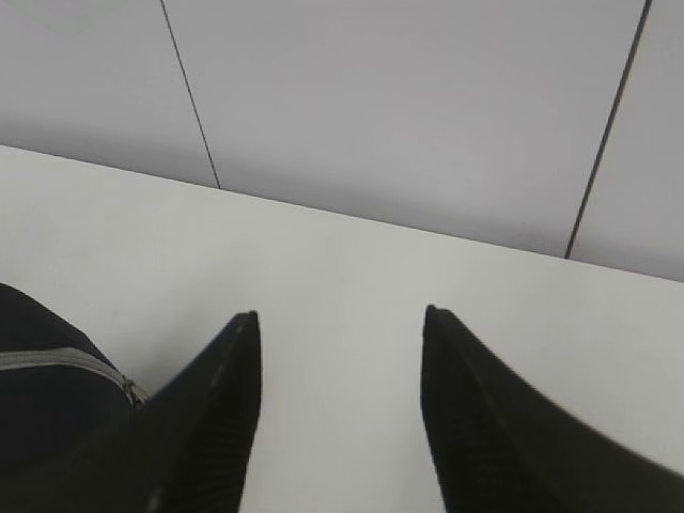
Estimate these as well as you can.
**Question:** Checking: how far is the surface at x=288, y=189 from my camera right now? A rough figure will do.
**Answer:** 60 cm.

**Question:** How far does the camera sit from the surface at x=391, y=137? A rough figure will do.
**Answer:** That's 49 cm.

**Question:** Need depth of the surface at x=607, y=301 from the camera. A rough figure will do.
**Answer:** Its depth is about 45 cm.

**Question:** Find the depth of the surface at x=513, y=49. A rough figure will do.
**Answer:** I'd say 39 cm.

